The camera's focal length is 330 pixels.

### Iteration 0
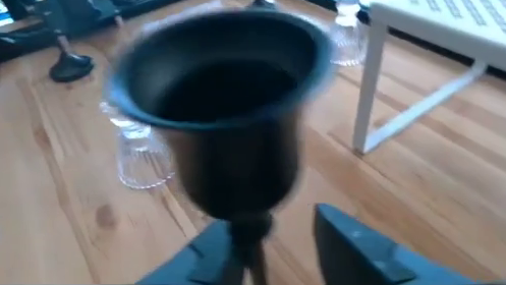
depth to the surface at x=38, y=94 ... 48.6 centimetres

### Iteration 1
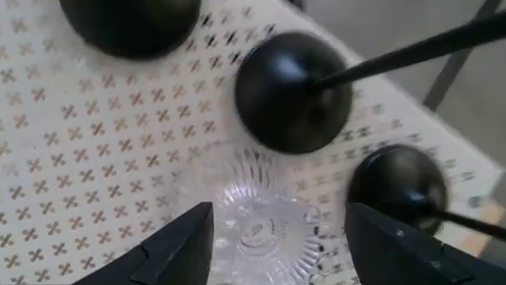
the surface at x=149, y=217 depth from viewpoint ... 17.4 centimetres
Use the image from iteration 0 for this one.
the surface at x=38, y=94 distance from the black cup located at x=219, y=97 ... 51.9 centimetres
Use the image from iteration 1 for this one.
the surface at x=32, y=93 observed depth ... 16.4 centimetres

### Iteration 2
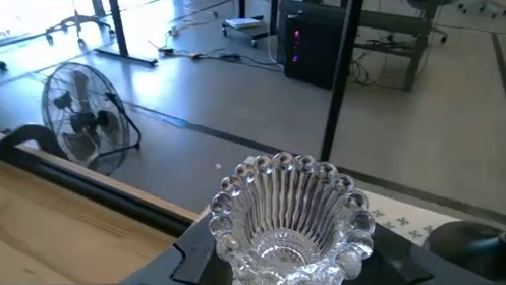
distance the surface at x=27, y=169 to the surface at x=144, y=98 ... 216.3 centimetres
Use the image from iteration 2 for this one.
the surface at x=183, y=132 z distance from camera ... 216.3 centimetres
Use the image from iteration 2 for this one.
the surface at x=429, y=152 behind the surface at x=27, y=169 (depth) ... 159.8 centimetres

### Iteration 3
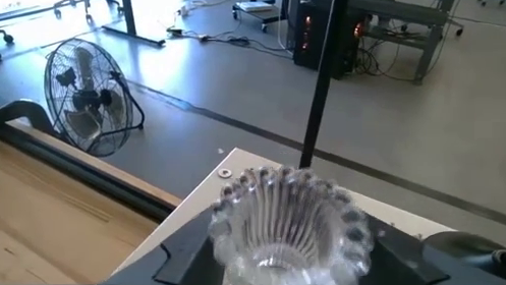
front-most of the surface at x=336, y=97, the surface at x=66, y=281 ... the surface at x=66, y=281

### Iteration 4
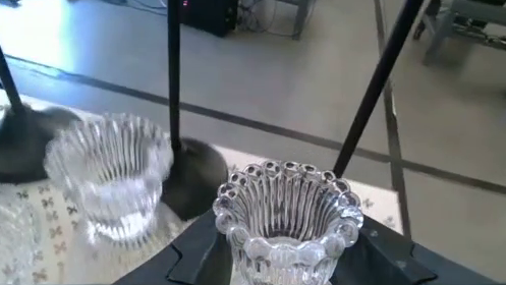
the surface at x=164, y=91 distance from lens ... 205.4 centimetres
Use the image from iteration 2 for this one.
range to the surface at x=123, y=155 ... 183.5 centimetres
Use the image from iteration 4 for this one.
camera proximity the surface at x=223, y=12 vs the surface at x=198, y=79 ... the surface at x=198, y=79
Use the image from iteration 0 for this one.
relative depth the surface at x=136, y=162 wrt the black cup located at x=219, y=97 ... 29.2 centimetres
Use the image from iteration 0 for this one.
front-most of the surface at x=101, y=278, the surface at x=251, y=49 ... the surface at x=251, y=49
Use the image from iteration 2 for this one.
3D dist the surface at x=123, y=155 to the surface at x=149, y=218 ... 155.5 centimetres
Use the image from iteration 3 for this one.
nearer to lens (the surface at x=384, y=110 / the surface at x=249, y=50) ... the surface at x=384, y=110
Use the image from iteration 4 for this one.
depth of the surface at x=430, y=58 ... 303.1 centimetres
